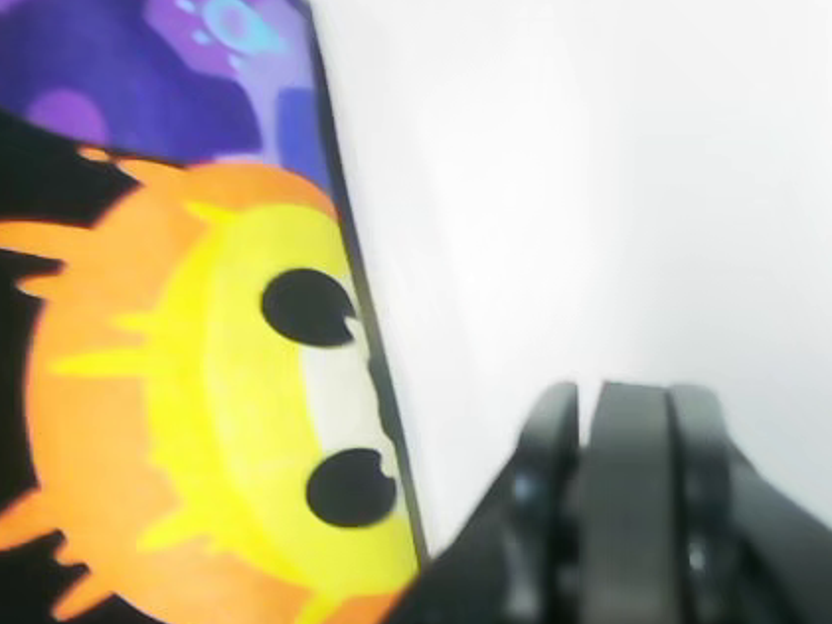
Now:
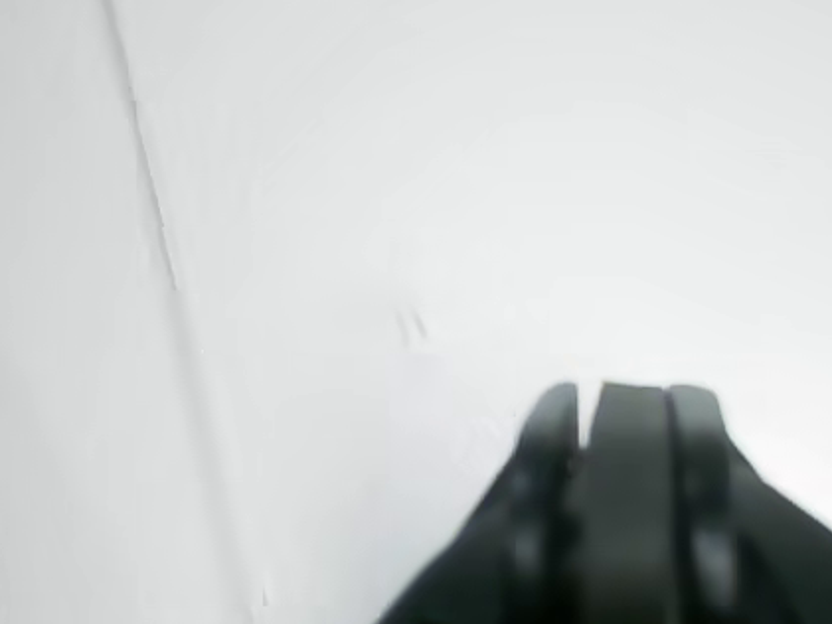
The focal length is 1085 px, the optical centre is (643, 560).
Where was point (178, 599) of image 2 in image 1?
out of view
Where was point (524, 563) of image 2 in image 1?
on the gripper
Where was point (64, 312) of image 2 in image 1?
out of view
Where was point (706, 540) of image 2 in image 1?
on the gripper
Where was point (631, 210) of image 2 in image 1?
out of view
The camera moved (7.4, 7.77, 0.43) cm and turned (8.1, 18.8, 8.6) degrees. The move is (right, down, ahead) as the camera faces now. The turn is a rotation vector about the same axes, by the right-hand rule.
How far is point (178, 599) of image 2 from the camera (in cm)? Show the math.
Match in image 1: out of view, so can't triangulate
Depth by eye: about 17.7 cm
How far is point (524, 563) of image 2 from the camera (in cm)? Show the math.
Match in image 1: it moves with the camera, so can't triangulate
Depth by eye: about 9.1 cm
